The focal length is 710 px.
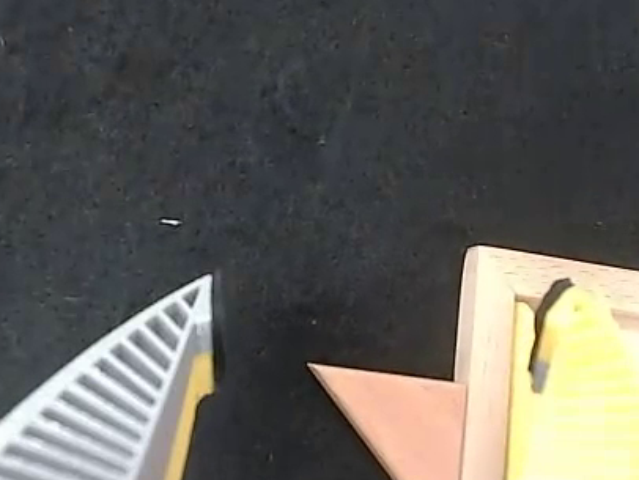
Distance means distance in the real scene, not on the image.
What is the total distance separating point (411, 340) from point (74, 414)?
0.09 metres

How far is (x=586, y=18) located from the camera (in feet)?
0.62

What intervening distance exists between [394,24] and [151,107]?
0.210ft

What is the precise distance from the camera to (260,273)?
6.40 inches

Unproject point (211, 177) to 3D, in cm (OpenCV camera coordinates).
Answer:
(-2.5, -1.4, 16.3)

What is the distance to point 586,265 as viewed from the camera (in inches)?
6.57

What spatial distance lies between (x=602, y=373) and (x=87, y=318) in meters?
0.10

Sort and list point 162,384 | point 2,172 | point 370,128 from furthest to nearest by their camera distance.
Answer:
point 370,128
point 2,172
point 162,384

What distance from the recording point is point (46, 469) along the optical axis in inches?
3.40

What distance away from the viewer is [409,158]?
0.572ft

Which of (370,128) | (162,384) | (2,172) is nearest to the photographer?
(162,384)

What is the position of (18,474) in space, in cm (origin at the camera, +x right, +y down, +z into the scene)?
(-3.6, 2.8, 8.5)

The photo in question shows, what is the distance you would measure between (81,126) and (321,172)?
2.22 inches

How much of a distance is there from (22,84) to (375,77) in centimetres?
8.3

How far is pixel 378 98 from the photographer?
17.4 centimetres

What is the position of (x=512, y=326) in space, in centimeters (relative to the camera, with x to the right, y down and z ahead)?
(4.2, 1.9, 16.2)

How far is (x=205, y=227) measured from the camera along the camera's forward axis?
6.33 inches

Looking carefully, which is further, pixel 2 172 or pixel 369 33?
pixel 369 33

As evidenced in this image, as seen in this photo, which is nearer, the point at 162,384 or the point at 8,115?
the point at 162,384

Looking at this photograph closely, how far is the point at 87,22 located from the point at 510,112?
10.5cm

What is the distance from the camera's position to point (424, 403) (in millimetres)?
161

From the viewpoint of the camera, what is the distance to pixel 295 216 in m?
0.17
